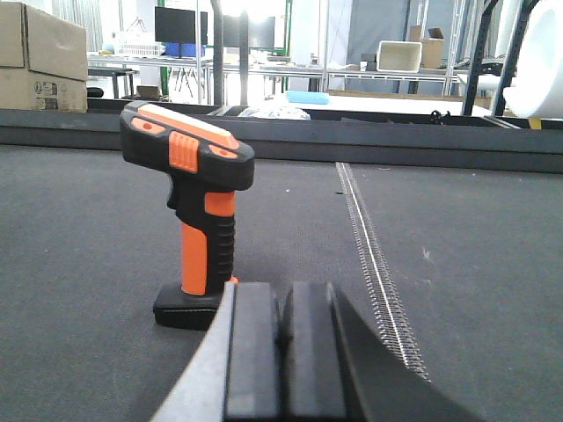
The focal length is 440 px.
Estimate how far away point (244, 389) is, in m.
0.08
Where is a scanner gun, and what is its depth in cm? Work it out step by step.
Location: (201, 219)
Endpoints: (187, 116), (187, 328)
Apparent size = 328 - 116 = 212 px
Actual size ≈ 17.7 cm
Depth = focal length × actual size / apparent size = 440 × 17.7 / 212 = 36.7 cm
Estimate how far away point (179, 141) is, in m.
0.32
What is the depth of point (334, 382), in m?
0.09
